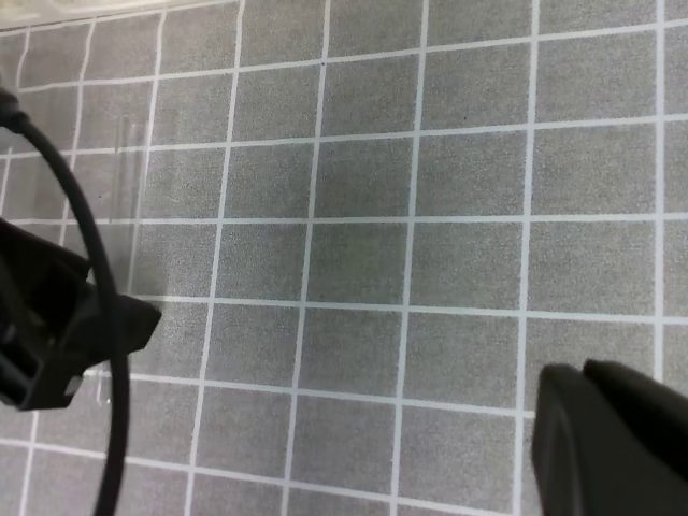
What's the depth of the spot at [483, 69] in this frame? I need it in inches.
11.1
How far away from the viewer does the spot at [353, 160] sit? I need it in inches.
11.7
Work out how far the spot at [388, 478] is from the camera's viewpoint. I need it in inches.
10.5
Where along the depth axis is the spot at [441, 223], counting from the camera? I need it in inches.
10.9
